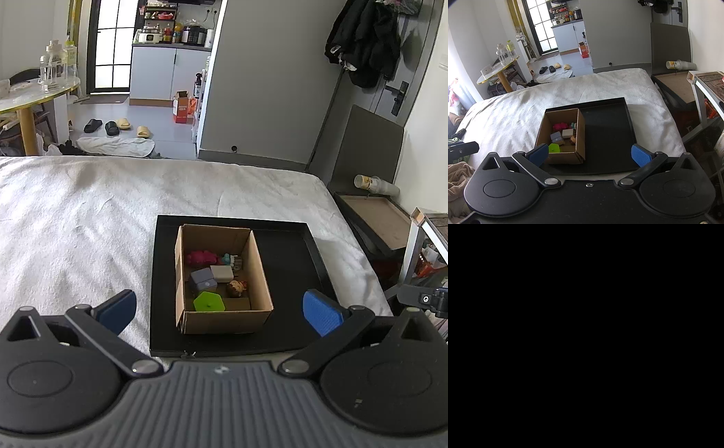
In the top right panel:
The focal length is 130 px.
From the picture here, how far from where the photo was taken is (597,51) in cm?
169.9

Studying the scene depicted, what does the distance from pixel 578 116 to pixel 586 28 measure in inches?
58.26

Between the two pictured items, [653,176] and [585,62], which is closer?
[653,176]

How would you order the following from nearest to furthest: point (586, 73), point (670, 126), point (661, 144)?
point (661, 144), point (670, 126), point (586, 73)

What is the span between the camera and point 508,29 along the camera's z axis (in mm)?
1405

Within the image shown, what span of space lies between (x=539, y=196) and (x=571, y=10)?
11.611 feet

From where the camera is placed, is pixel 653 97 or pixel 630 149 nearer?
pixel 630 149

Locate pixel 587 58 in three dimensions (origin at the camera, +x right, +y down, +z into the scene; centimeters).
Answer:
(-3.9, -109.2, 240.4)

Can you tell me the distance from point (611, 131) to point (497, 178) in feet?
1.68

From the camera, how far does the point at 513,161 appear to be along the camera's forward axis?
0.246 ft

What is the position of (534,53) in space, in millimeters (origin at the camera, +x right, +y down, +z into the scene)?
(-1607, -1740, 3185)

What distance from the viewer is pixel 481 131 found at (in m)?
0.73

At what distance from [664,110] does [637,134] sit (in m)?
0.20

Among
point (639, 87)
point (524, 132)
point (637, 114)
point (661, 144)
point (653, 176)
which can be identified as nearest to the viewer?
point (653, 176)

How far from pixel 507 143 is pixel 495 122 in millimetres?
309

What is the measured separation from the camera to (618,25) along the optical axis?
140.0 cm

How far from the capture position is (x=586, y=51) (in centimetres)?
235.8

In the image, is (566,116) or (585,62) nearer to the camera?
(566,116)

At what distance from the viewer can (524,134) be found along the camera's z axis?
2.051 ft

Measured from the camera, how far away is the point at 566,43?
8.928ft

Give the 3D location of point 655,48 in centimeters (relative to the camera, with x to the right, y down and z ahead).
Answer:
(50.4, -50.2, 80.1)

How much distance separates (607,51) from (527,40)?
2.59 metres

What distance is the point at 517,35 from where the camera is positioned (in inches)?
103.24
